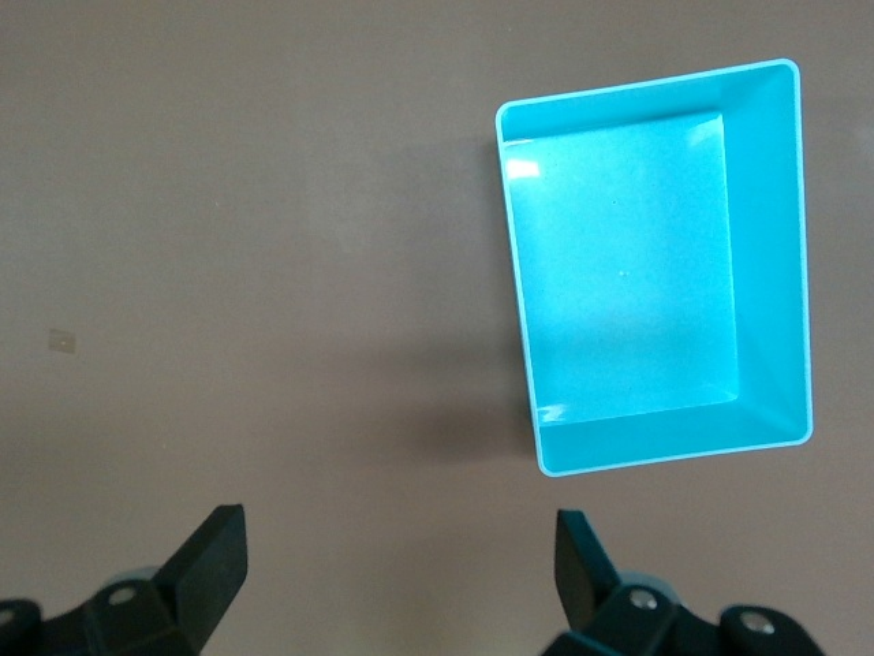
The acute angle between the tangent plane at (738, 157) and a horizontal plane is 86 deg.
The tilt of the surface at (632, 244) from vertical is 90 deg.
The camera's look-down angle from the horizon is 81 deg.
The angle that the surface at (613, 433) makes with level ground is 87 deg.
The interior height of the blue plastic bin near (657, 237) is 3.8 in.
